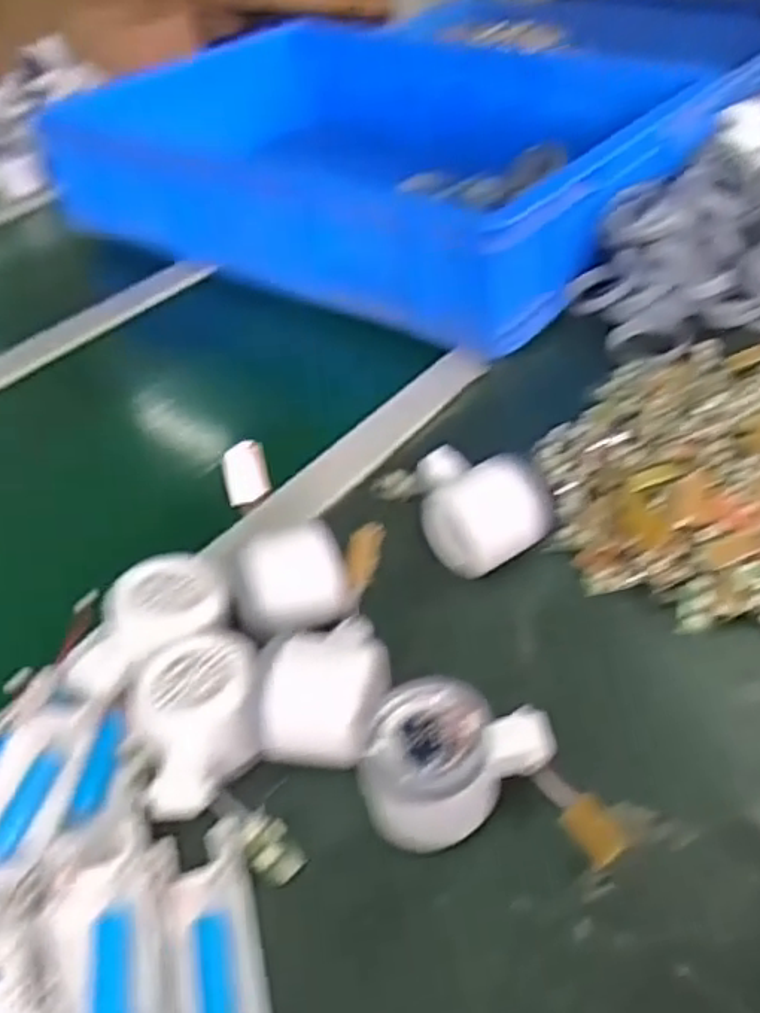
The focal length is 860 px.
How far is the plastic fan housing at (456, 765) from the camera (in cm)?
40.6
